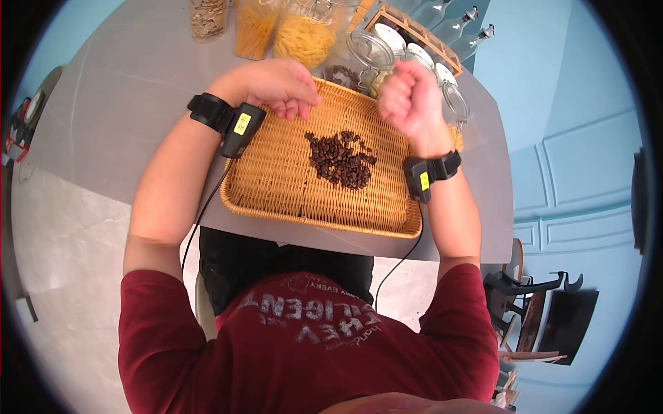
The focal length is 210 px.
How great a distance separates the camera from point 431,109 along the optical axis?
0.780 ft

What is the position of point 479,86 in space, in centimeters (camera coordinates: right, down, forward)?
(79.1, -58.7, 73.8)

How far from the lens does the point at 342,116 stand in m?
0.38

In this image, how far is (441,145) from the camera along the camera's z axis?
0.843ft

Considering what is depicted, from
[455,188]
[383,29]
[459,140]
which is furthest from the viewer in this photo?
[459,140]

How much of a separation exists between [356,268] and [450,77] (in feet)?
2.06

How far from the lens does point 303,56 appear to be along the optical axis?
1.010 ft

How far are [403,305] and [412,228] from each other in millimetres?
1189

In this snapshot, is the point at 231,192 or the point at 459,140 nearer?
the point at 231,192

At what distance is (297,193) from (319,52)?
255 millimetres

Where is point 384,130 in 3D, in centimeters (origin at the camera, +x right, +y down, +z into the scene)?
(12.7, -14.9, 41.6)

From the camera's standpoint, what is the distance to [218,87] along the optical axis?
198 millimetres

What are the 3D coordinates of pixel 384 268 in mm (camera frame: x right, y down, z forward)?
(407, 451, 1336)

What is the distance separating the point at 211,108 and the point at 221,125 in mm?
27

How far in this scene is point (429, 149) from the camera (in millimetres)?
266

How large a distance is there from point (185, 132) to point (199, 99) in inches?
1.69

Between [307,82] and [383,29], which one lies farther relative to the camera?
[383,29]

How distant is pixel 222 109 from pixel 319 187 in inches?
7.69

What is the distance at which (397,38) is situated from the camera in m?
0.41

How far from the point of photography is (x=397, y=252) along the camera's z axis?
0.40 meters

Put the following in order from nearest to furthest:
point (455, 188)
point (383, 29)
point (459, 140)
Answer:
point (455, 188)
point (383, 29)
point (459, 140)

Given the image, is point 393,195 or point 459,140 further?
point 459,140

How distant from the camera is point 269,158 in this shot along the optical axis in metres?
0.32
